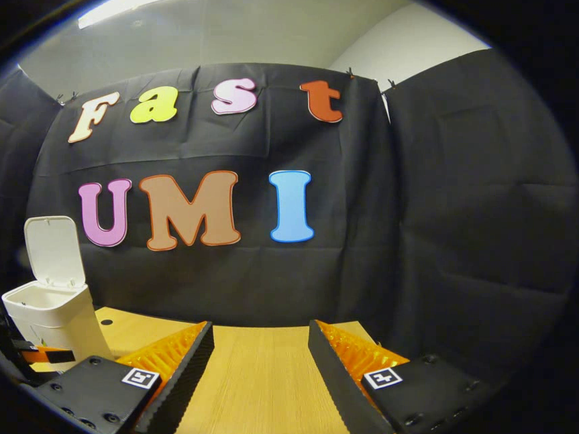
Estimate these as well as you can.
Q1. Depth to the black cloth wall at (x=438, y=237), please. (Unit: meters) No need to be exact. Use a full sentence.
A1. From where the picture was taken, the black cloth wall at (x=438, y=237) is about 0.67 m away.

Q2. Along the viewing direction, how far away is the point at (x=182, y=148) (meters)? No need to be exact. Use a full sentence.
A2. The distance from the camera to the point at (x=182, y=148) is 0.72 m.

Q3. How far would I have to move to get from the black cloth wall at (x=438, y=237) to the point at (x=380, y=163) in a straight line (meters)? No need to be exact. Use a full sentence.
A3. The distance separating the black cloth wall at (x=438, y=237) and the point at (x=380, y=163) is roughly 0.39 m.

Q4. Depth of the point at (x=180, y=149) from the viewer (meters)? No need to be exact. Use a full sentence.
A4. The camera sees the point at (x=180, y=149) at a depth of 0.71 m.

